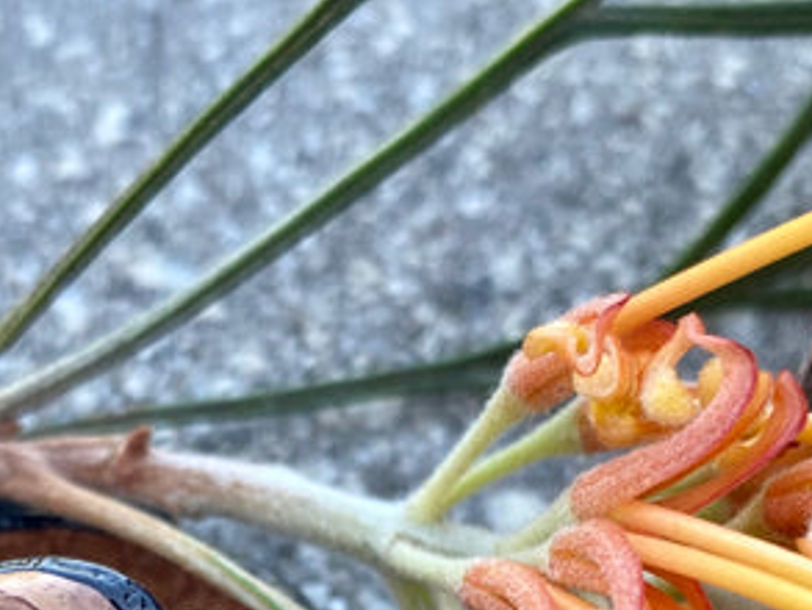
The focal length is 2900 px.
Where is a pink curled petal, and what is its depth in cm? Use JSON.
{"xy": [677, 442], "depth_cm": 13.7}
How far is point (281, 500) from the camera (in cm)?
16.5
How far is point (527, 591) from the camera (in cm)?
14.2
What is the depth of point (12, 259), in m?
0.202
